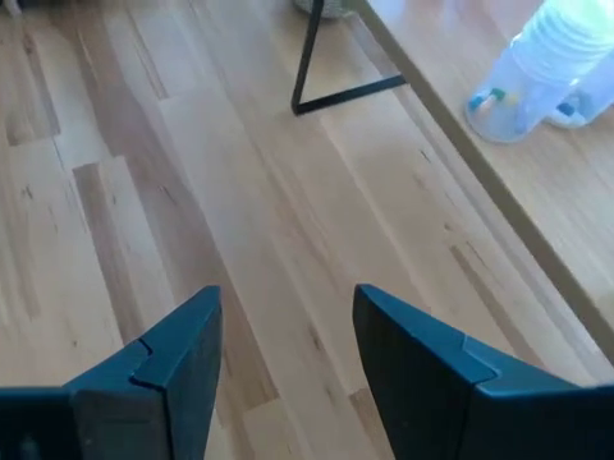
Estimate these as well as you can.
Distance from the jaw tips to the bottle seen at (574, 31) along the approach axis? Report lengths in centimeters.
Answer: Around 7.7 centimeters.
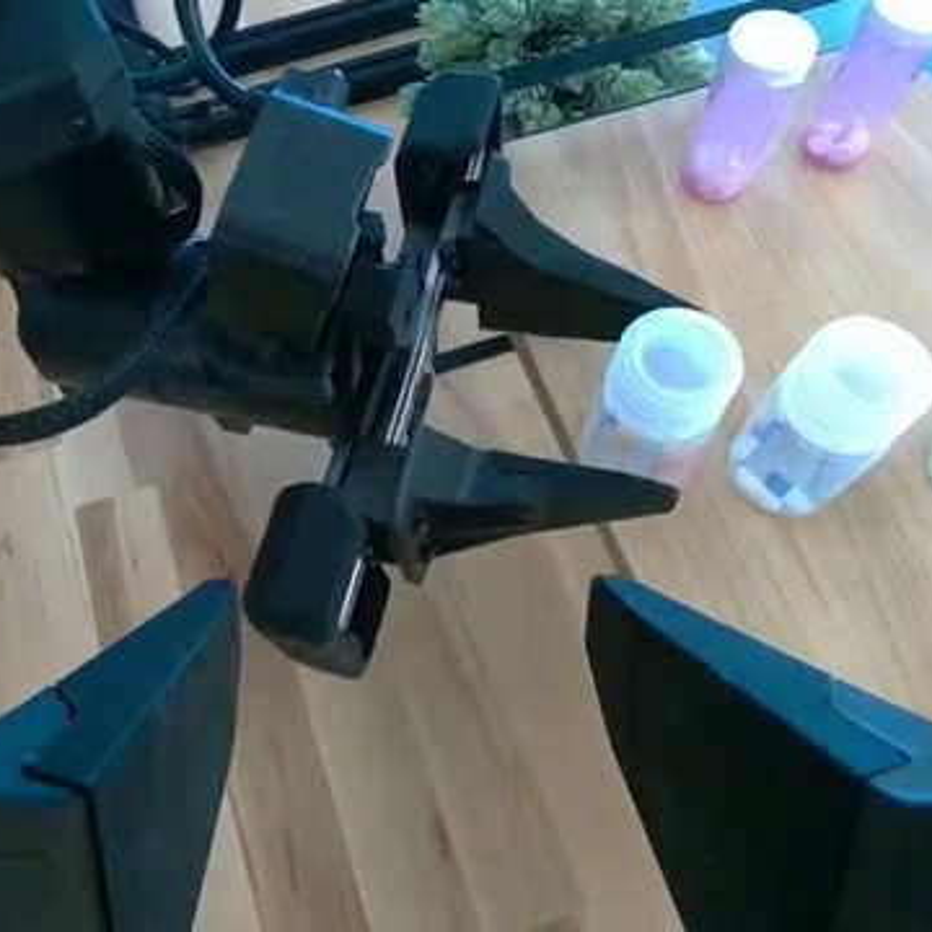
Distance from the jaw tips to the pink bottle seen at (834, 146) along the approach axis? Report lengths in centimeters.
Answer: Around 23.2 centimeters.
